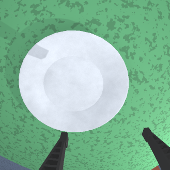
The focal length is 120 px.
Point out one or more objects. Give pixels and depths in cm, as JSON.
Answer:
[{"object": "plate", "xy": [73, 81], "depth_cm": 22.2}]

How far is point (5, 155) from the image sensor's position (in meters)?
0.339

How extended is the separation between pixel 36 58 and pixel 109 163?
0.423 m

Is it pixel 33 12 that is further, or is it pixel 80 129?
pixel 80 129

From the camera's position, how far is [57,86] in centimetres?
22.4

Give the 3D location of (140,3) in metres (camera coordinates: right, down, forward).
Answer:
(0.101, -0.158, 0.165)

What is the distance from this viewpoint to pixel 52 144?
0.301m

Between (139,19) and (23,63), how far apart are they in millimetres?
226

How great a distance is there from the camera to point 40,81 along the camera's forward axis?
0.216 meters

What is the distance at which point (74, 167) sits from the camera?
1.192 ft

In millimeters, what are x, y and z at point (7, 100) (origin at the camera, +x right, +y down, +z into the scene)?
(-189, 33, 238)

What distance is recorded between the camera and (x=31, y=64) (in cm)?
19.0

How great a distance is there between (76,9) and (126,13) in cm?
8.8

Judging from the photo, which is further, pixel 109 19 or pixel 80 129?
pixel 80 129

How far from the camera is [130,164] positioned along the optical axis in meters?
0.377

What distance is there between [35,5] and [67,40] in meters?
0.094

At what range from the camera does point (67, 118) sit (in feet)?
0.818
